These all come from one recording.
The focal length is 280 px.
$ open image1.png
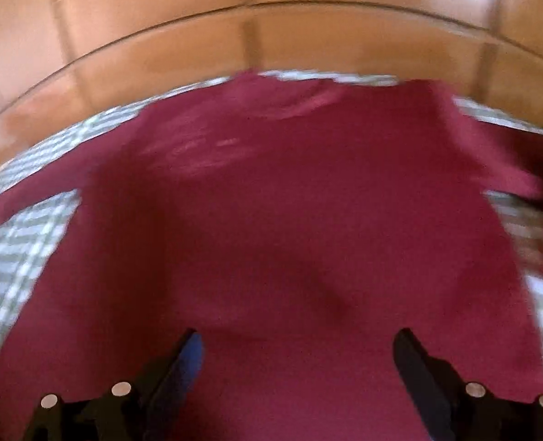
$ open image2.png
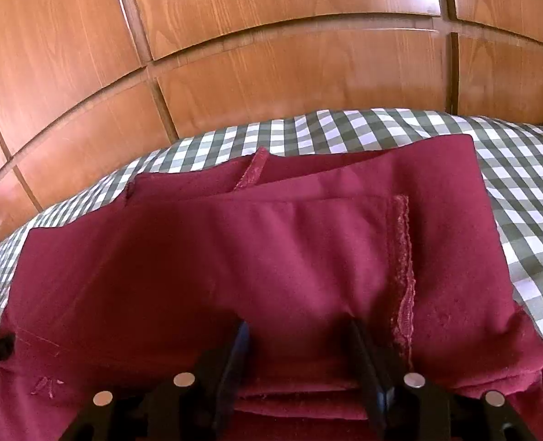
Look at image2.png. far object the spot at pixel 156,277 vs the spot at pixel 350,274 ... spot at pixel 156,277
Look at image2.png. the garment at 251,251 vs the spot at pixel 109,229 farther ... spot at pixel 109,229
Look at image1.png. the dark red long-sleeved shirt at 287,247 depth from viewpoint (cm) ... 19.0
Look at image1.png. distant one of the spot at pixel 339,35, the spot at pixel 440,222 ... spot at pixel 339,35
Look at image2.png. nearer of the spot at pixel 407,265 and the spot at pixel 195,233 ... spot at pixel 407,265
